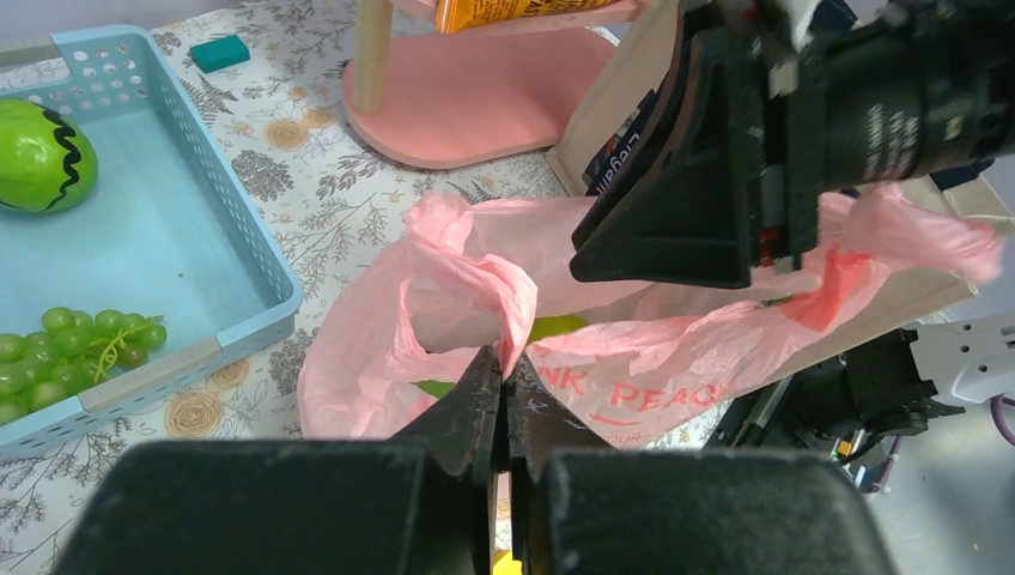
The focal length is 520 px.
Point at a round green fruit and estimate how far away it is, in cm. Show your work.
Location: (47, 152)
Edges: (49, 109), (49, 211)
Span in pixels = 211 − 109 = 102 px
True span ≈ 7.6 cm
Depth = focal length × true span ÷ span in pixels = 520 × 7.6 ÷ 102 = 38.7 cm
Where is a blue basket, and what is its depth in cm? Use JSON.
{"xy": [163, 250], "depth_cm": 43.5}
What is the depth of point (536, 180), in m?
0.599
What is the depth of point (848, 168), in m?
0.180
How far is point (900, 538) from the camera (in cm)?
53.5
